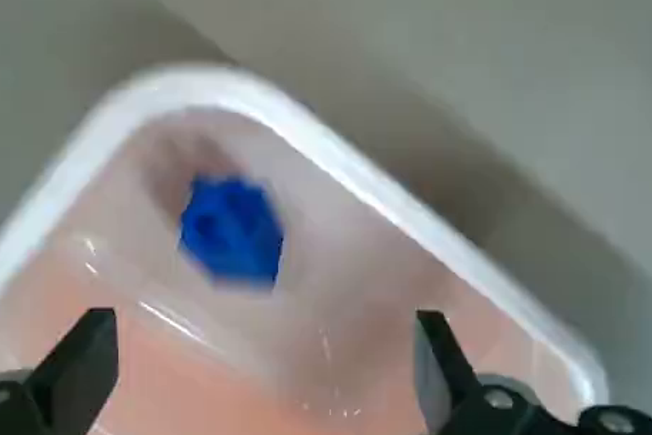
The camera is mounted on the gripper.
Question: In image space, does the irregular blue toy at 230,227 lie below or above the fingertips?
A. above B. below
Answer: A. above

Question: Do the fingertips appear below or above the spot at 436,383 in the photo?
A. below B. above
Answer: B. above

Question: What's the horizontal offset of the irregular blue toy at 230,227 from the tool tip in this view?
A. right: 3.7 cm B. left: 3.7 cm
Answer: B. left: 3.7 cm

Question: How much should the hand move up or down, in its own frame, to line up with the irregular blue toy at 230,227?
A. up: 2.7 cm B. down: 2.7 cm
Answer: B. down: 2.7 cm

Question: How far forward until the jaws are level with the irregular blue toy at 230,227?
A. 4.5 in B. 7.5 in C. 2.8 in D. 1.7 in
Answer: B. 7.5 in

